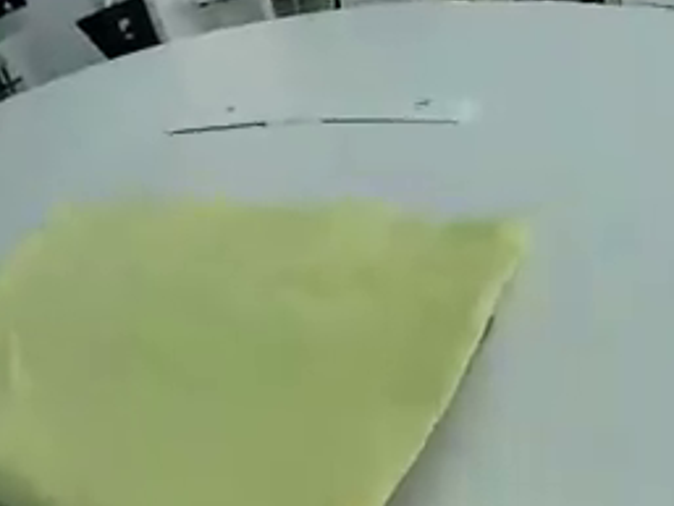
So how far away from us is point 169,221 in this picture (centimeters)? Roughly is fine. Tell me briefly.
The range from the camera to point 169,221 is 35 centimeters.
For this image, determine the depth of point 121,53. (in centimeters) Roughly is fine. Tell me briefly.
The range from the camera to point 121,53 is 243 centimeters.
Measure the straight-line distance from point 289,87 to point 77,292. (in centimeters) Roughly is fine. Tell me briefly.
The distance separating point 289,87 and point 77,292 is roughly 36 centimeters.
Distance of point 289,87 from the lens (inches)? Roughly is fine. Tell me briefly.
The depth of point 289,87 is 23 inches.
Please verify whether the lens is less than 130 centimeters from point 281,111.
yes
